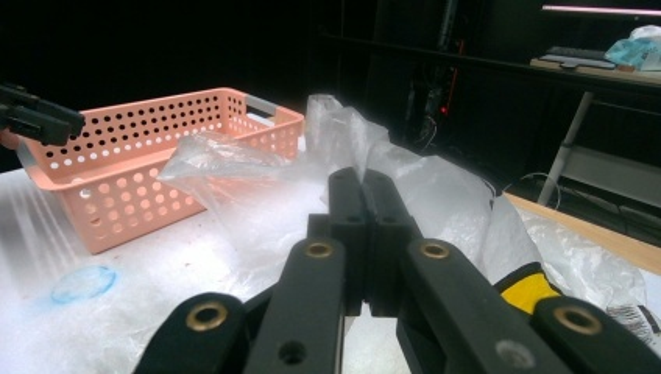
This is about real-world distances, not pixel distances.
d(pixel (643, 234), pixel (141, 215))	1.85 metres
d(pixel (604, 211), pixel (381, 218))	1.83 metres
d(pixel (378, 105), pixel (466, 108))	0.56 metres
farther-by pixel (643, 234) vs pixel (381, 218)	1.33 metres
